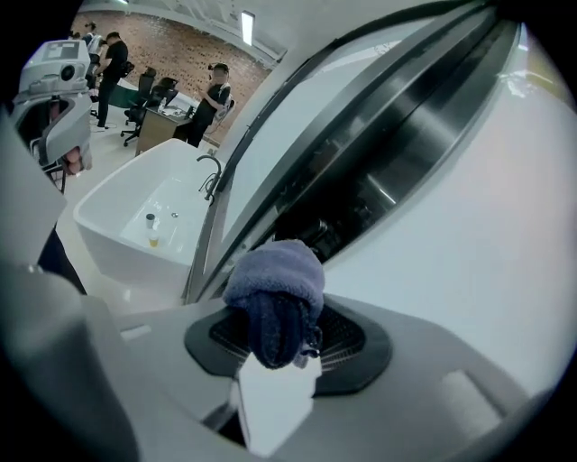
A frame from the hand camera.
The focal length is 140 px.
Question: Which is nearer in depth, the surface at (405,270) or the surface at (365,136)?
Answer: surface at (405,270)

Question: What distance is the surface at (334,178) from the camera at? Report lengths in inches. Leave out the unit.
Answer: 6

Question: In this picture, how far from the camera is the surface at (352,206)? Report lengths in inches. Leave out the unit.
Answer: 6

Question: distance camera the surface at (339,112)
Report lengths in inches. Leave out the unit.
Answer: 6

